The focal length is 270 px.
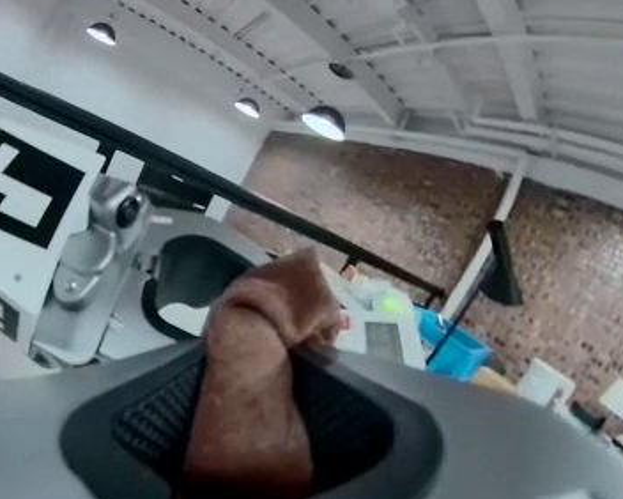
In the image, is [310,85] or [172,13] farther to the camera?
[310,85]

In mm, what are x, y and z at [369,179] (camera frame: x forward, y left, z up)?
(3889, -868, 1014)

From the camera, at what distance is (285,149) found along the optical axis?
5769 millimetres

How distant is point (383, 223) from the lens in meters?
3.527

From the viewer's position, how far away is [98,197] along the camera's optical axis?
9.8 centimetres

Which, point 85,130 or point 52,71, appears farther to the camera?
point 52,71

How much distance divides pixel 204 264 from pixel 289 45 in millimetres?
4211

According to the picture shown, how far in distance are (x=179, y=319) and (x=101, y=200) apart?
0.402 m

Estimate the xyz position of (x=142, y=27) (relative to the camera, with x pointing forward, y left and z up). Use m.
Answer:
(3.481, 3.185, 4.408)

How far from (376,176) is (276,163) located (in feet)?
9.277

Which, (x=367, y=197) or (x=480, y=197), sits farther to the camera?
(x=367, y=197)

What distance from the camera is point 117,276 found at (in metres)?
0.108

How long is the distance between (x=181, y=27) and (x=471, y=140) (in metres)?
5.181

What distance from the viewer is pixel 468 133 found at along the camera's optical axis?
264.2 centimetres

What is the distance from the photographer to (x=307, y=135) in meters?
5.334

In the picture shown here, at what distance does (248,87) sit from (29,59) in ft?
15.471

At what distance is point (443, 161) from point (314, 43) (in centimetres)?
207.2

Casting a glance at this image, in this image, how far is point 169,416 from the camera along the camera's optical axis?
0.236ft

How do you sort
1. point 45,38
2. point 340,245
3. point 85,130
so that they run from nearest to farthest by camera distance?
1. point 85,130
2. point 340,245
3. point 45,38

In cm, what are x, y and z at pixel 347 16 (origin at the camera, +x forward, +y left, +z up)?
(221.3, -49.6, 238.9)

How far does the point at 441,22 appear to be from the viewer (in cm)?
175.3

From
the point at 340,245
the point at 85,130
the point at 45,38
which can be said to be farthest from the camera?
the point at 45,38

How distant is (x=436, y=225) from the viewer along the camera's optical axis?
9.840 ft
